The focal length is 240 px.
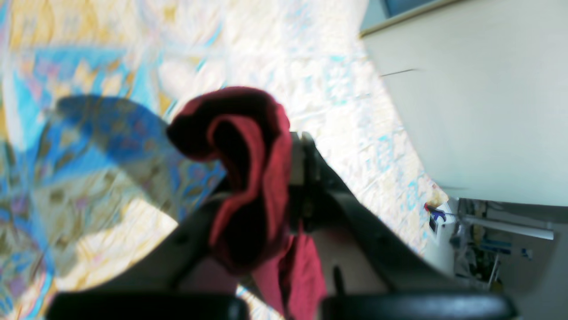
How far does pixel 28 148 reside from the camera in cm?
16.0

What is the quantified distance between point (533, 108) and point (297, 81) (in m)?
0.48

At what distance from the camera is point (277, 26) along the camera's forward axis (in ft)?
1.04

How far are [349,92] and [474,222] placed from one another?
1259 millimetres

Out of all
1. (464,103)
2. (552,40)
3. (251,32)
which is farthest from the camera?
(464,103)

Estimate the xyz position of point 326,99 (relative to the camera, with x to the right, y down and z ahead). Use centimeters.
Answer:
(6.2, -10.4, 39.8)

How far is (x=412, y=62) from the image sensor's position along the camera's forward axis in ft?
1.56

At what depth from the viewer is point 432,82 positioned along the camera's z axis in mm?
497

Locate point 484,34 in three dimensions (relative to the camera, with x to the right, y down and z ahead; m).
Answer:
(0.315, -0.206, 0.382)

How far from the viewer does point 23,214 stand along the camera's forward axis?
6.25 inches

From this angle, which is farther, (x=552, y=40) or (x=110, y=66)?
(x=552, y=40)

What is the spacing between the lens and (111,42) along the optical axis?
19.2cm

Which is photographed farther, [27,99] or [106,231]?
[106,231]

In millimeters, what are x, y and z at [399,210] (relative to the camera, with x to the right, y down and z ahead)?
(298, 129, 646)

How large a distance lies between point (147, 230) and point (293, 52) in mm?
284

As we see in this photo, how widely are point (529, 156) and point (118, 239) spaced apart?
2.696 ft

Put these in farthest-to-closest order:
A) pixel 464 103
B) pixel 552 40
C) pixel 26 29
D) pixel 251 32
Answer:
pixel 464 103 > pixel 552 40 > pixel 251 32 > pixel 26 29

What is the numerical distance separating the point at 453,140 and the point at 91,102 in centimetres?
73.2

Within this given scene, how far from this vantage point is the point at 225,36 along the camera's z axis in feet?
0.86

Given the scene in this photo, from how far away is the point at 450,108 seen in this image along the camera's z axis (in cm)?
54.1

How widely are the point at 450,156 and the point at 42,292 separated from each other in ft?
2.72

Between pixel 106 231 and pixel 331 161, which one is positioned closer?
pixel 106 231

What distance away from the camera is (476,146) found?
2.011ft
